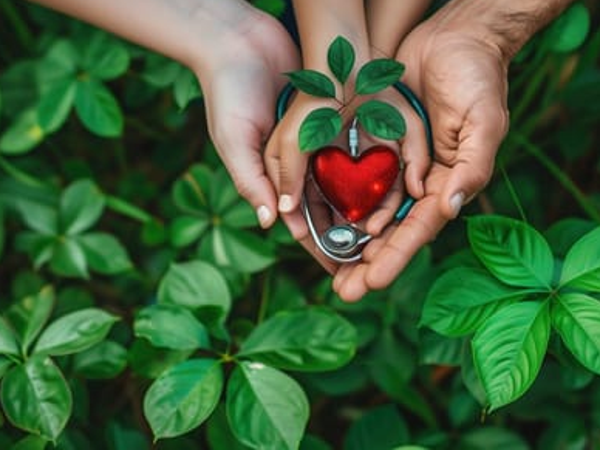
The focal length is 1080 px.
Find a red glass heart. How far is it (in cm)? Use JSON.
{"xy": [354, 178], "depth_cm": 66.3}
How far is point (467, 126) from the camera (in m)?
0.657
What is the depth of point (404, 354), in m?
0.758
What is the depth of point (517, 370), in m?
0.586
